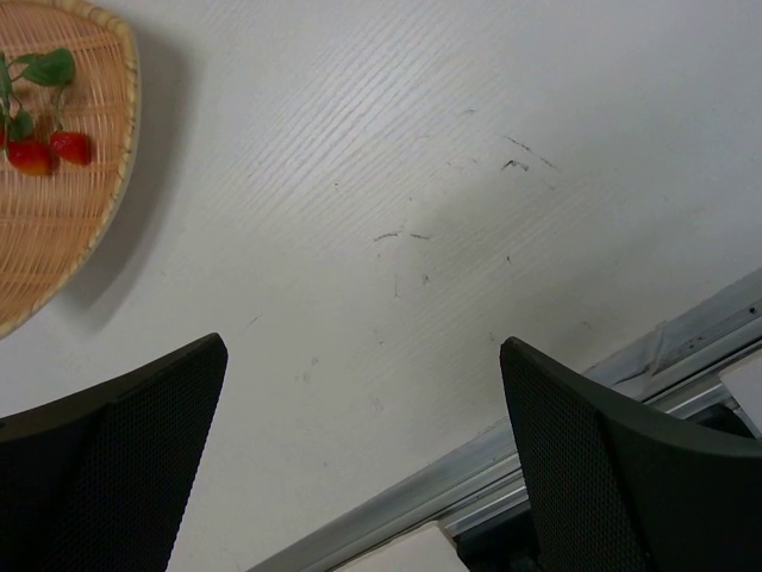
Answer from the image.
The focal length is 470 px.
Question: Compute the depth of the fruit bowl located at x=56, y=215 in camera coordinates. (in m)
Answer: I'd estimate 0.330 metres.

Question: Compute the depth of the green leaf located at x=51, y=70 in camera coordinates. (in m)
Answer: I'd estimate 0.295 metres.

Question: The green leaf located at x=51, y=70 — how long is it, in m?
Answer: 0.031 metres, roughly.

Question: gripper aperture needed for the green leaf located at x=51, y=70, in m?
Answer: That'd be about 0.020 metres.

